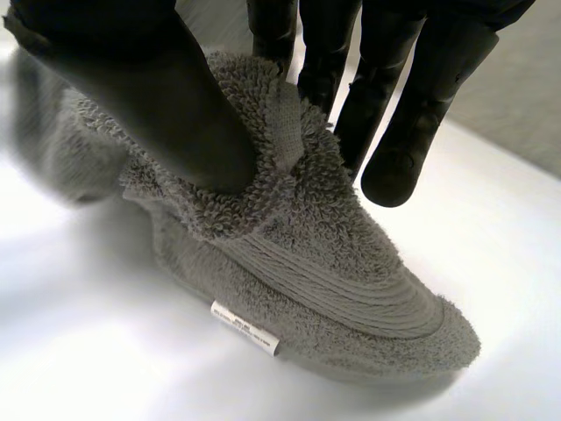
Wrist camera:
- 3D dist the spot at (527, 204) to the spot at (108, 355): 533 millimetres
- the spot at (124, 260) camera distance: 248 millimetres
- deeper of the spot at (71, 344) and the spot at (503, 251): the spot at (503, 251)
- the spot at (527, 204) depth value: 476 millimetres
